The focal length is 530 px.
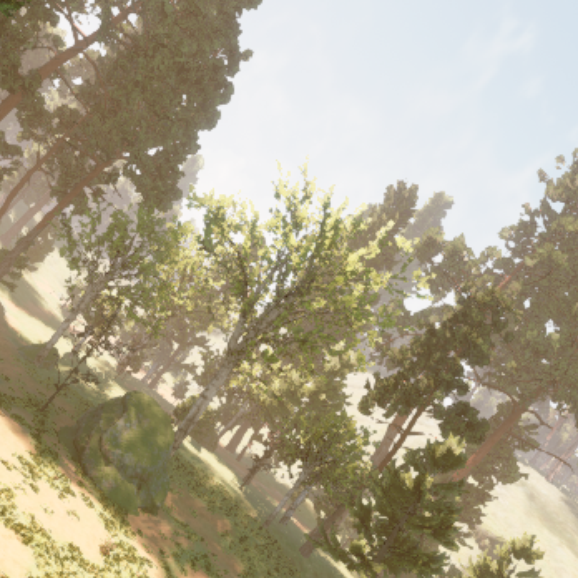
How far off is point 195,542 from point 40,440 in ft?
35.4

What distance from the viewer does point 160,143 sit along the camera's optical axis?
44243 mm

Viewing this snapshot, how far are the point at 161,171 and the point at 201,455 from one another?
76.7 ft

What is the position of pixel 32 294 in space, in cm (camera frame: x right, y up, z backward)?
(-3259, -83, -6434)

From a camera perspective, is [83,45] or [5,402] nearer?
[5,402]

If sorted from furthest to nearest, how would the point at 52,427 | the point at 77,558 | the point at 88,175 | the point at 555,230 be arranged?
the point at 555,230
the point at 88,175
the point at 52,427
the point at 77,558

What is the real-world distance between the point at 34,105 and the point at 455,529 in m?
42.1

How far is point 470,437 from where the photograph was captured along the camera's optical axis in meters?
36.6

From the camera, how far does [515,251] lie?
69.3 metres

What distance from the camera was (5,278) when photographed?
5866 centimetres

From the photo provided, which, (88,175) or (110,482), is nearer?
(110,482)

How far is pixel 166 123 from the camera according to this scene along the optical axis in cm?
3853

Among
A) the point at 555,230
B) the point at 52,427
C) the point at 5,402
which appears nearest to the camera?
the point at 5,402

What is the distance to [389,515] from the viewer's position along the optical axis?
1336 inches

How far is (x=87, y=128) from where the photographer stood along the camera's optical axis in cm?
3820

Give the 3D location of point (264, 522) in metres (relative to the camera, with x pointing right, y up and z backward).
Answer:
(-1.81, -16.81, -36.73)

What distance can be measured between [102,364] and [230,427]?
605 inches

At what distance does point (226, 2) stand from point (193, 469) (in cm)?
3548

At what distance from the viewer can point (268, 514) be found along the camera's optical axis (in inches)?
1601

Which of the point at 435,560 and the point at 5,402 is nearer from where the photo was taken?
the point at 5,402

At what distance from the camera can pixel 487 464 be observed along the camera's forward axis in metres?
57.8

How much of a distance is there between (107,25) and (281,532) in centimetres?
3867

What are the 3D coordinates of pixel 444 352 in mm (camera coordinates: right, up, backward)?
(10553, -4612, -37923)
